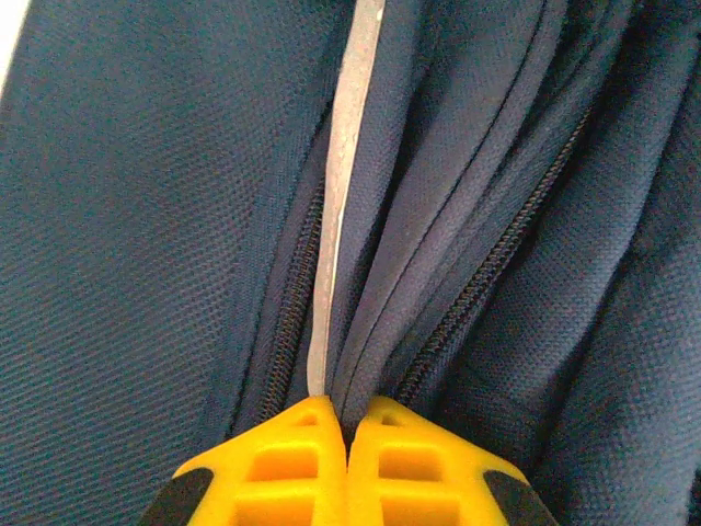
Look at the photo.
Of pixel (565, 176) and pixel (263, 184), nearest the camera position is pixel (565, 176).
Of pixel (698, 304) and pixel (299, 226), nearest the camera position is pixel (698, 304).
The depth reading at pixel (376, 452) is 7.0 cm.
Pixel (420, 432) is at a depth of 7.7 cm.
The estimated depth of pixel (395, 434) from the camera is 7.4 cm.
